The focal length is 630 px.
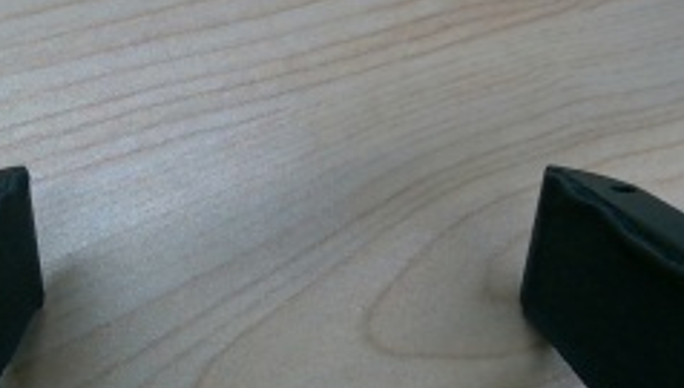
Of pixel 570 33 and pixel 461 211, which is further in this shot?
pixel 570 33

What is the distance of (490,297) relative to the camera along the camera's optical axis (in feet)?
0.360

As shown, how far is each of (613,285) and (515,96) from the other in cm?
5.6

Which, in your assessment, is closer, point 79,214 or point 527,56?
point 79,214

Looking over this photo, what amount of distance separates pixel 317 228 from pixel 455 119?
36 millimetres

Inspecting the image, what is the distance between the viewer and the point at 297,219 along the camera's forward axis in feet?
0.361

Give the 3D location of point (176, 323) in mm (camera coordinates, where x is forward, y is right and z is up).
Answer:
(98, -27, -21)

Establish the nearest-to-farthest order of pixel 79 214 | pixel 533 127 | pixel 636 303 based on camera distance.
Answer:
pixel 636 303, pixel 79 214, pixel 533 127

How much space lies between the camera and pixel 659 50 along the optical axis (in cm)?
14.0

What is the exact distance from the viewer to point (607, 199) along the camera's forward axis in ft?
0.280

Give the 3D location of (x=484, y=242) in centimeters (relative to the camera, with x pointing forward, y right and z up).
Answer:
(11.4, 2.4, -0.9)

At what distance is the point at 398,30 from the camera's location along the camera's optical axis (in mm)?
133

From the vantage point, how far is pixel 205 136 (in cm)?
11.5

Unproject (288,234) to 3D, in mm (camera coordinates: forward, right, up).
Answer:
(109, -10, -7)

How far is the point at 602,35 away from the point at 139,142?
0.097 metres

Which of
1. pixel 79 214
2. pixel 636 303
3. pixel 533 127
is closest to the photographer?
pixel 636 303

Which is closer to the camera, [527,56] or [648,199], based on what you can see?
[648,199]

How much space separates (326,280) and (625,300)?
0.044 m

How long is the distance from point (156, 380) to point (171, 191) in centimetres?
3.3

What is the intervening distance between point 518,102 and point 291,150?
0.046 m

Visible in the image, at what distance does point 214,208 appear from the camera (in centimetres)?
10.8

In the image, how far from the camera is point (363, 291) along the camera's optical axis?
106 millimetres

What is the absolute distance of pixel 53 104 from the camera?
112 mm
